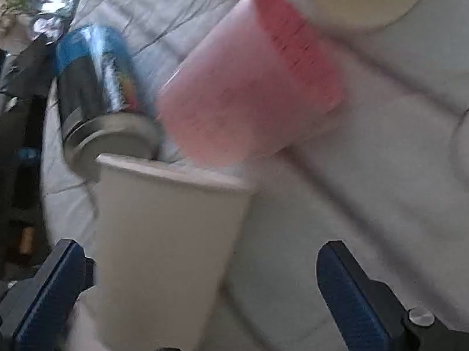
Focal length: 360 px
- Would moving the pink cup @ (259, 82) a bit to the right, as the camera sees it, bring it sideways closer to the blue-black can @ (103, 108)? Format: JSON
- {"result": "no"}
- If this scene were split into depth-ordered layers for compositing, would the layer for the blue-black can @ (103, 108) sit below the layer for the pink cup @ (259, 82)? Format: JSON
- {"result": "yes"}
- To touch the blue-black can @ (103, 108) and then the pink cup @ (259, 82), should the gripper travel to the right or left? Format: JSON
- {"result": "right"}
- In 'the pink cup @ (259, 82) is ___ the camera than the blue-black can @ (103, 108)', which phrase, farther from or closer to, would make the sentence right? Format: JSON
- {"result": "closer to"}
